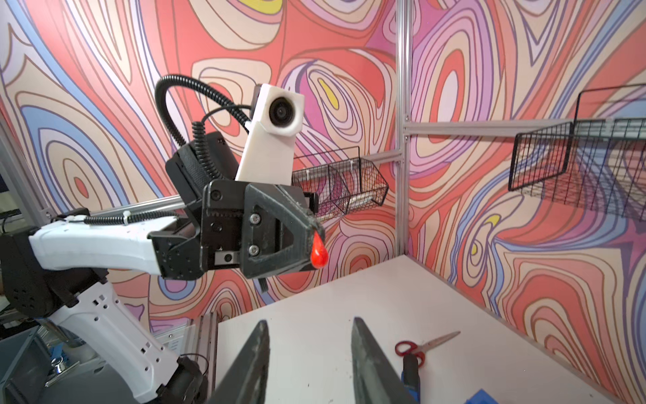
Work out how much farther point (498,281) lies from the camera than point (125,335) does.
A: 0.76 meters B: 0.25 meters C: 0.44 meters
B: 0.25 meters
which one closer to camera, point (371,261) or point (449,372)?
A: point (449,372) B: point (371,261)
A: point (449,372)
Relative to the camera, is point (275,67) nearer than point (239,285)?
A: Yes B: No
A: Yes
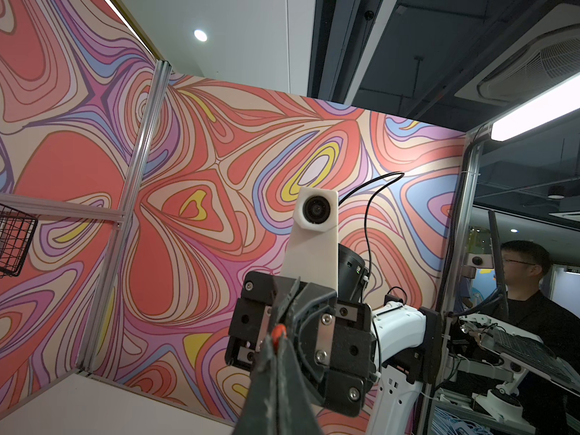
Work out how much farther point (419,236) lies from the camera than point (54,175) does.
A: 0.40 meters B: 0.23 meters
B: 0.23 meters
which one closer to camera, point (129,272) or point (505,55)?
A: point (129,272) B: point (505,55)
A: point (129,272)
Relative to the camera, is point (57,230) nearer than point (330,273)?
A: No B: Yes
A: No
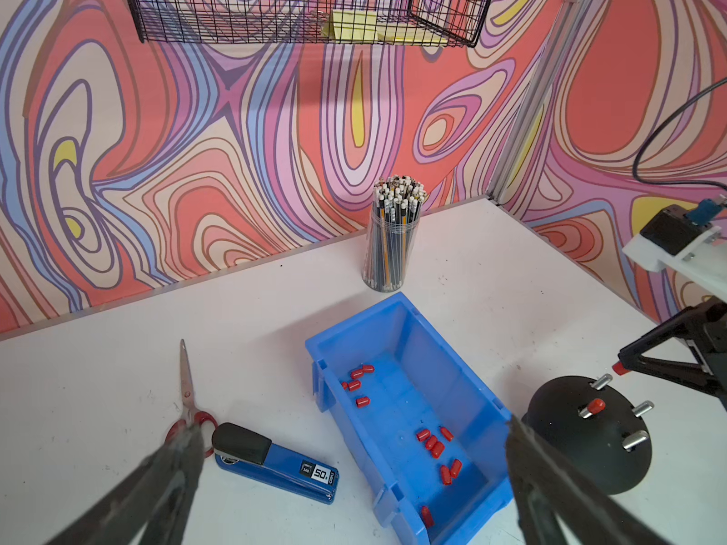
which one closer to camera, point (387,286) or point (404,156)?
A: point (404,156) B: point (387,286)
B: point (387,286)
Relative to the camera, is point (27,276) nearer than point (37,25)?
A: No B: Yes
A: No
